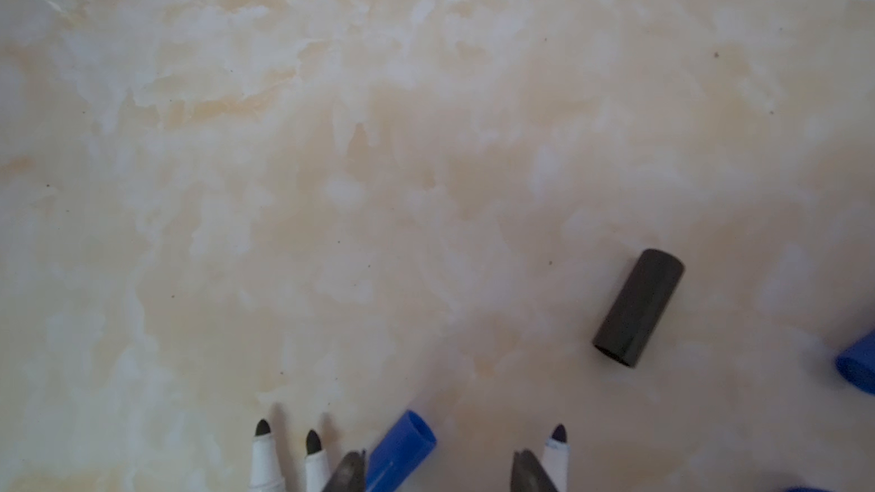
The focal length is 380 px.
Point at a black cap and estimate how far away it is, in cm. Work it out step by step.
Location: (624, 333)
Opposite edges: (611, 357), (668, 253)
Size in the image = √((668 - 611)² + (357 - 253)²) = 119 px
Real size ≈ 3.5 cm
Distance = focal length × real size / size in the image = 380 × 3.5 / 119 = 11.2 cm
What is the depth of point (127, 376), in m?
0.14
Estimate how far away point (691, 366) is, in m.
0.12
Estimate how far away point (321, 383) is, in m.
0.14
